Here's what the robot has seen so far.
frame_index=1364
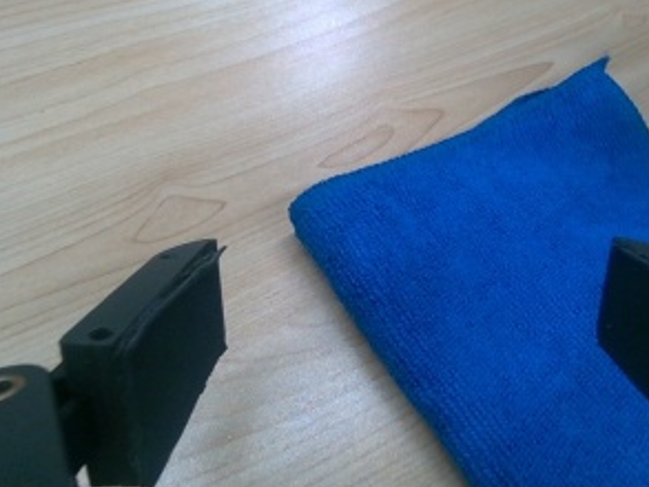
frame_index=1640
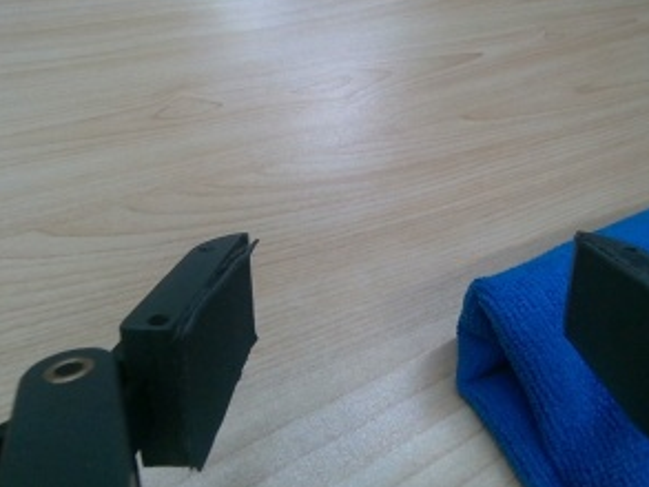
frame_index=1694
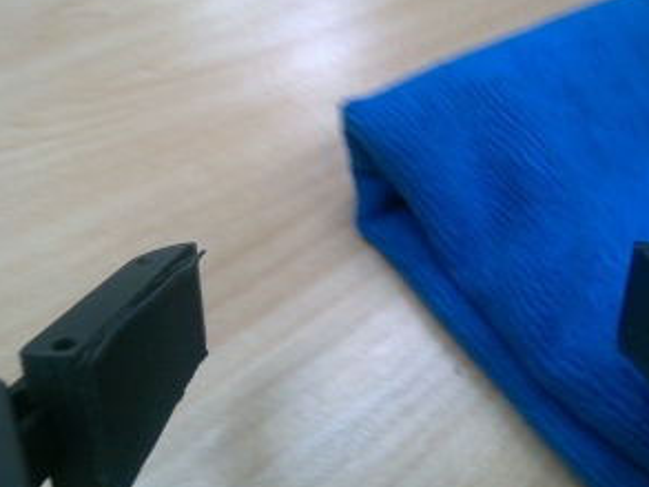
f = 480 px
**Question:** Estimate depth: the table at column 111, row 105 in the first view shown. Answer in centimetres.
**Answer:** 18.6 centimeters

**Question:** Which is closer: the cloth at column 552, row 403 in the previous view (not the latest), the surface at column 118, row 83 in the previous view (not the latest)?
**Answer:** The cloth at column 552, row 403 in the previous view (not the latest)

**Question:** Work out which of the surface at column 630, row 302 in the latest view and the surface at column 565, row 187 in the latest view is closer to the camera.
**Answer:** The surface at column 630, row 302 in the latest view

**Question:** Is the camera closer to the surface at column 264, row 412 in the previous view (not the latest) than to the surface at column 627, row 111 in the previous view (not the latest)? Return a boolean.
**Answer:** True

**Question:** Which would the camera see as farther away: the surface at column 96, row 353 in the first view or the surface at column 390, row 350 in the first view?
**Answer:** The surface at column 390, row 350 in the first view

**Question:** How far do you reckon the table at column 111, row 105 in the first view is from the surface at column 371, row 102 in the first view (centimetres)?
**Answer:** 10.1 centimeters

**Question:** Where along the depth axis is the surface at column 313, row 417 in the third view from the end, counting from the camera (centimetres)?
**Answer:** 13.4 centimeters

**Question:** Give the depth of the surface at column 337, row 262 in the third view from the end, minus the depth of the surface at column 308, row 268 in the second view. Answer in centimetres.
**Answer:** -3.6 centimeters

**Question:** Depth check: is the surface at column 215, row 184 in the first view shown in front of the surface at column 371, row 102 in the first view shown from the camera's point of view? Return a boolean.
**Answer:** True

